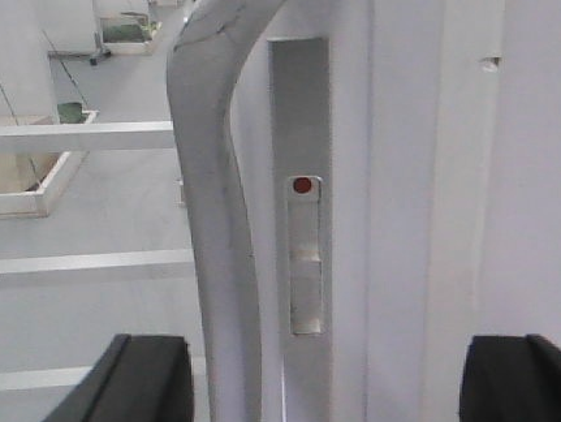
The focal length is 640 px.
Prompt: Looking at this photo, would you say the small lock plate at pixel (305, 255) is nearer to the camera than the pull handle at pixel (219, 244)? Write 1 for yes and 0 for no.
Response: 0

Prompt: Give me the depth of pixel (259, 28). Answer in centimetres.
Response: 22.3 centimetres

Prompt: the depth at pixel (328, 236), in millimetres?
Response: 298 millimetres

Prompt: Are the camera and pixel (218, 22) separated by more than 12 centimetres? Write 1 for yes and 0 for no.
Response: 1

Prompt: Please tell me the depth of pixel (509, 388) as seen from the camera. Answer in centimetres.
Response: 9.5 centimetres

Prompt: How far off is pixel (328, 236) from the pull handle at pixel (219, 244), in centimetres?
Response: 6.7 centimetres

